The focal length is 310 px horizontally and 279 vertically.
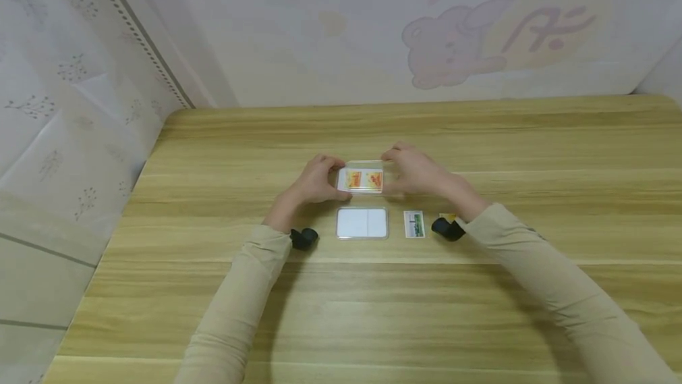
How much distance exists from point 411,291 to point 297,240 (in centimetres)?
18.0

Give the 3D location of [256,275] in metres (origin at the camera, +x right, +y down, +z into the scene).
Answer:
(-0.098, 0.107, 0.374)

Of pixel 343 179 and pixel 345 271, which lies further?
pixel 343 179

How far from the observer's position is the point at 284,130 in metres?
0.606

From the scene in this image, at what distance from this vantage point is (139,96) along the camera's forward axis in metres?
0.548

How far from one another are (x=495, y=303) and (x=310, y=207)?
0.310 meters

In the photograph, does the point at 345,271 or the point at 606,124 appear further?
the point at 606,124

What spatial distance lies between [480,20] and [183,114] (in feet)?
1.895

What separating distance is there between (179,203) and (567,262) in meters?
0.565

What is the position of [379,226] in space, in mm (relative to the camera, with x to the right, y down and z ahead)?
(61, 60, 495)

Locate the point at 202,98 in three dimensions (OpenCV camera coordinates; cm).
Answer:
(-27.7, -20.8, 62.9)

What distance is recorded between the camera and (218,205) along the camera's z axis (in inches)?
21.25

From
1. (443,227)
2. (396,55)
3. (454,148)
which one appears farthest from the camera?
(454,148)

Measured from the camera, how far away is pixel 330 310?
0.446 meters

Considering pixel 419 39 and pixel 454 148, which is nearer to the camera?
pixel 419 39

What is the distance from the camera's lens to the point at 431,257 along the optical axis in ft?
1.537

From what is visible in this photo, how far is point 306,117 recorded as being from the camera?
61.5 centimetres

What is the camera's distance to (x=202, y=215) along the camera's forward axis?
20.96 inches

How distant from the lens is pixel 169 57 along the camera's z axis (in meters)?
0.531

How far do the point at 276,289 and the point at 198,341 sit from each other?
146 mm

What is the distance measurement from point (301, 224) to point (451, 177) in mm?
244

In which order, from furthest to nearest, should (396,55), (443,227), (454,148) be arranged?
(454,148)
(396,55)
(443,227)

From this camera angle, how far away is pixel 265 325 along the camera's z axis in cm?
44.6
